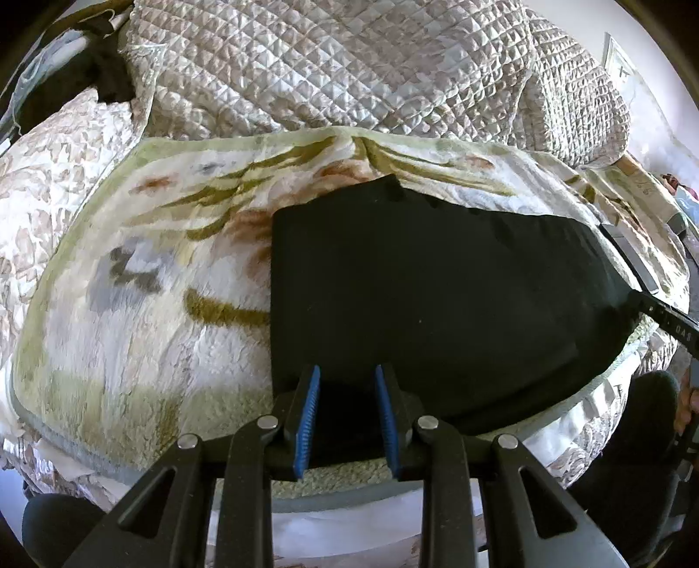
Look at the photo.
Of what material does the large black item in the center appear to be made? It appears to be made of fabric.
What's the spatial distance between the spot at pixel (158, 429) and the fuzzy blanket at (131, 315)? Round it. 3 in
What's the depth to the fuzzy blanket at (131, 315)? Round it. 6 in
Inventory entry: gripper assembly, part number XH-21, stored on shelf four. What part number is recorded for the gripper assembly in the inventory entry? The recorded part number is XH-21.
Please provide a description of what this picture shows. The picture shows a folded black cloth item lying on a patterned, fuzzy blanket, with a shiny quilted cover behind it and a black gripper with blue strips in the foreground.
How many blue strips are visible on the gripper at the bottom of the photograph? Two blue strips.
